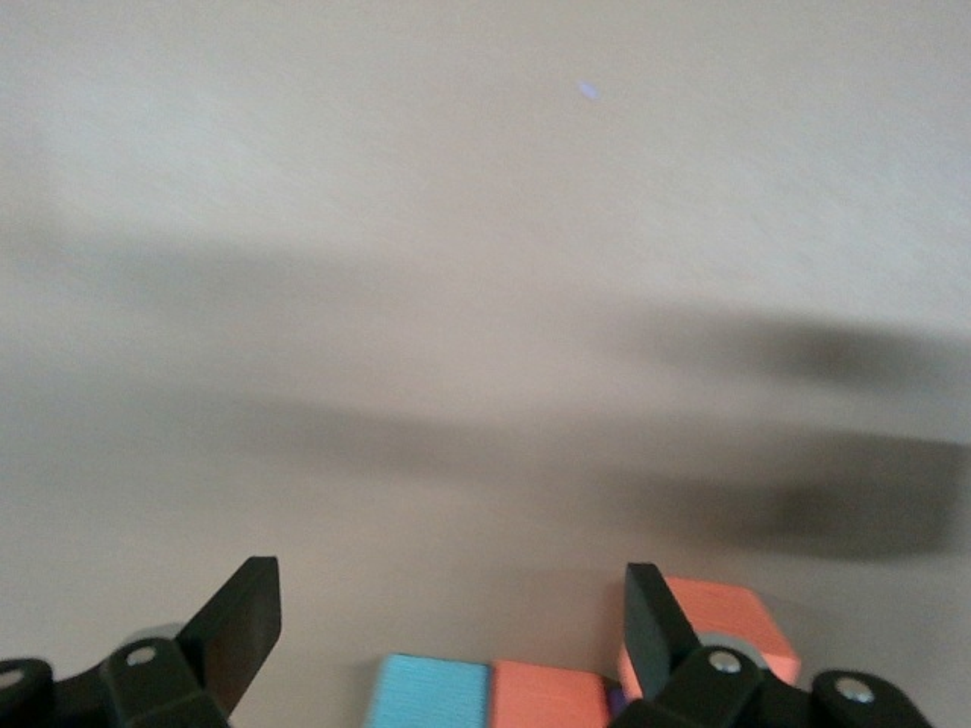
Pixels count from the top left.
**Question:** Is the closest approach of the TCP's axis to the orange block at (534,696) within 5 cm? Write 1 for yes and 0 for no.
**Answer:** 0

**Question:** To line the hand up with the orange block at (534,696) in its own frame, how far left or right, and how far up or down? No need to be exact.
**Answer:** 3 cm right, then 13 cm down

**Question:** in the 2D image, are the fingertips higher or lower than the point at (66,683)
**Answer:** higher

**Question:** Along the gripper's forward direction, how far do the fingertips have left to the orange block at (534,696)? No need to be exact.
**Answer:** about 14 cm

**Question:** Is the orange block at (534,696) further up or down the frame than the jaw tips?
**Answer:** down

